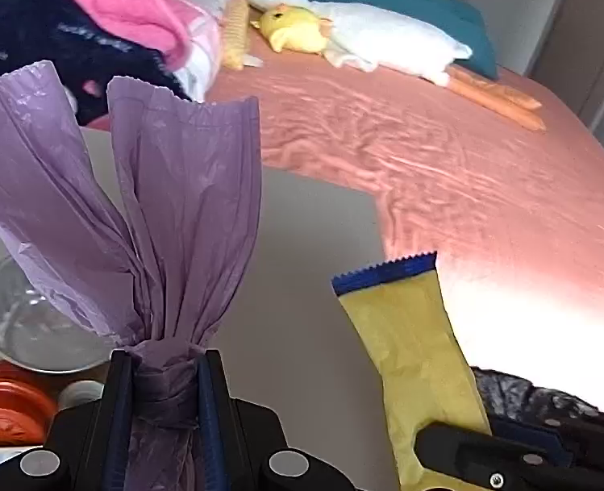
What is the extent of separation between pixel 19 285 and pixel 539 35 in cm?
468.1

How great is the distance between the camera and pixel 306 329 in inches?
12.01

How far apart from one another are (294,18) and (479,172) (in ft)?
2.21

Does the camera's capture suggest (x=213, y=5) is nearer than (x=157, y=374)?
No

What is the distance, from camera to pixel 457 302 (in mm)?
937

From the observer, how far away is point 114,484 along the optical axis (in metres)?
0.07

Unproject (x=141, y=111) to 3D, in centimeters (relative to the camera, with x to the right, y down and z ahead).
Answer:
(-4.8, -4.2, 14.4)

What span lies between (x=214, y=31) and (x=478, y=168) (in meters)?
0.73

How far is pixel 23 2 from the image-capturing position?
0.43 m

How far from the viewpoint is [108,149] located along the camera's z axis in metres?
0.36

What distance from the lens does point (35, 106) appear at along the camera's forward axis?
0.12 m

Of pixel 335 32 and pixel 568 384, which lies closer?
pixel 568 384

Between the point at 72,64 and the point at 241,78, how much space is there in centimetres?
73.1

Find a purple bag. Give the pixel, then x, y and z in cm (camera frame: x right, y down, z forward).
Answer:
(135, 229), at (-4.3, -0.4, 12.5)

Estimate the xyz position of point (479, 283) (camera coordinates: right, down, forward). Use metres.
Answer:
(0.353, 0.070, 0.934)

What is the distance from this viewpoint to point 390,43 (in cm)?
148.2

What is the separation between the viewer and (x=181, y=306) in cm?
12.7

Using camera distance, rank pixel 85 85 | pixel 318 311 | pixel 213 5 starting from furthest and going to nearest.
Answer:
pixel 213 5, pixel 85 85, pixel 318 311
